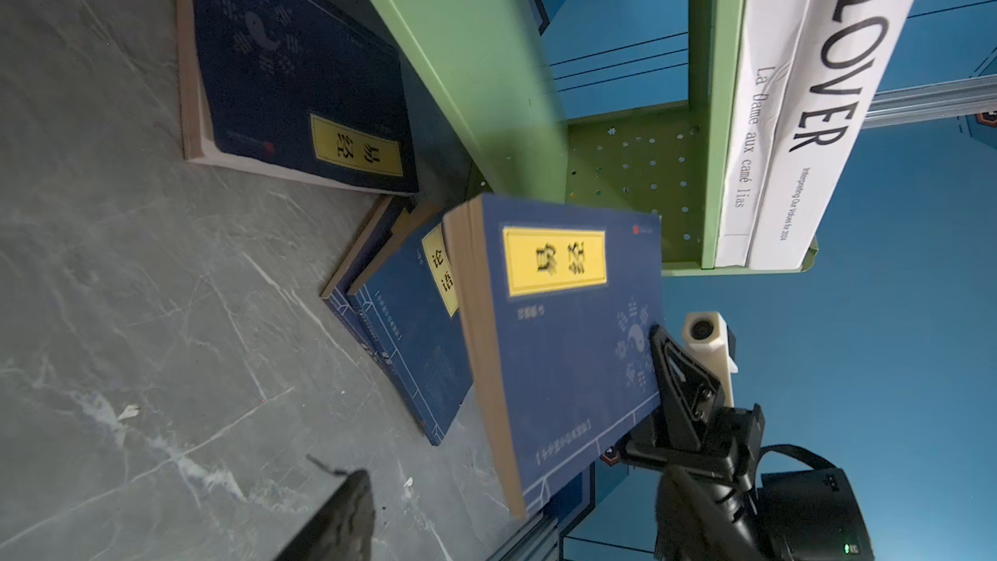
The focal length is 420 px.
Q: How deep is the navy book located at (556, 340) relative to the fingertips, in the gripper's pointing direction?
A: 112 millimeters
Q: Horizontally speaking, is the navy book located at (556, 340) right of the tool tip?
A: Yes
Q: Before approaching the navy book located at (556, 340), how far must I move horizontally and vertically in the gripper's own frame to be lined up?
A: Right 22 millimeters; down 45 millimeters
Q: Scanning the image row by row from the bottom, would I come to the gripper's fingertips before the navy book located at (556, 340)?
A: Yes
